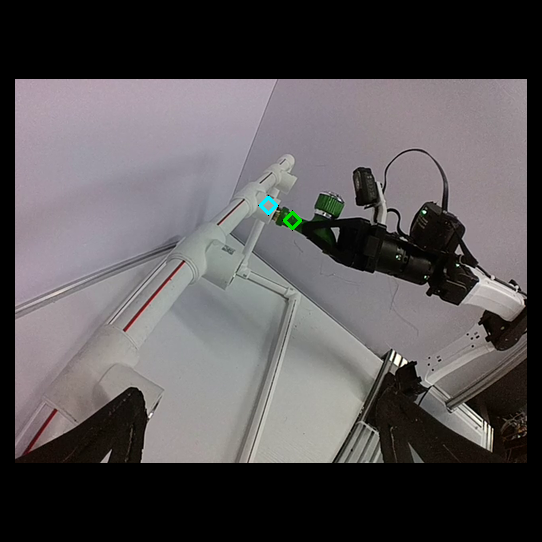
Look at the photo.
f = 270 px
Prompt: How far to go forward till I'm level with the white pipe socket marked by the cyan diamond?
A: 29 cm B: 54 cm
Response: A

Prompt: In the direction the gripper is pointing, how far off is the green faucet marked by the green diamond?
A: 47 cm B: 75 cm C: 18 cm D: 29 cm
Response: D

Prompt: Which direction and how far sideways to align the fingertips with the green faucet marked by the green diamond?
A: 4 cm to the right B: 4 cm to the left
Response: A

